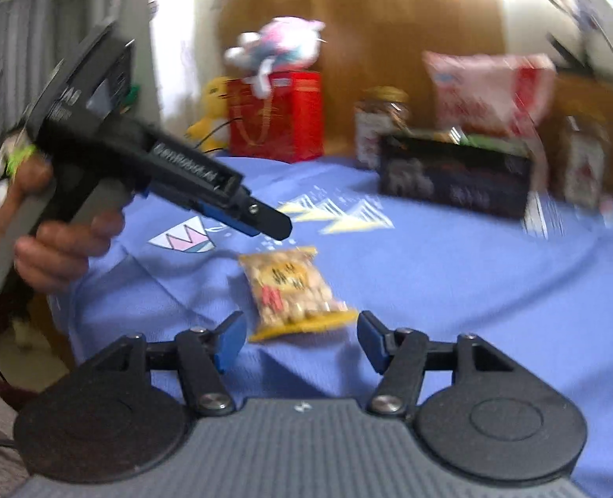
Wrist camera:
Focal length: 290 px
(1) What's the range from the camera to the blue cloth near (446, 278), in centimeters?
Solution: About 19.6cm from the camera.
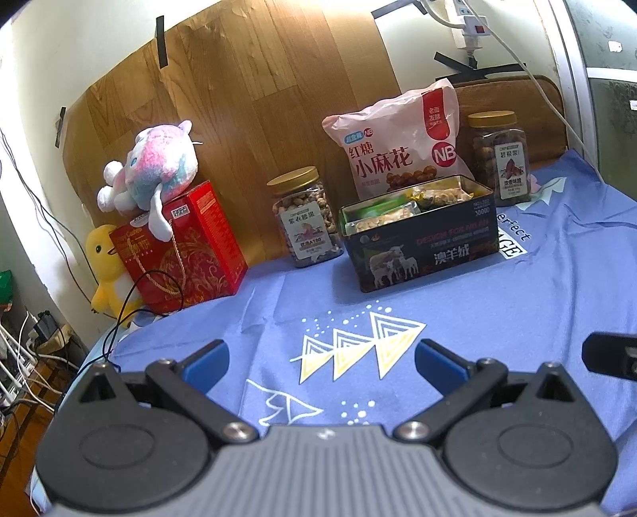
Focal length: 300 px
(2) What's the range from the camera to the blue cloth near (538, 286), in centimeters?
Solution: About 26.5cm from the camera.
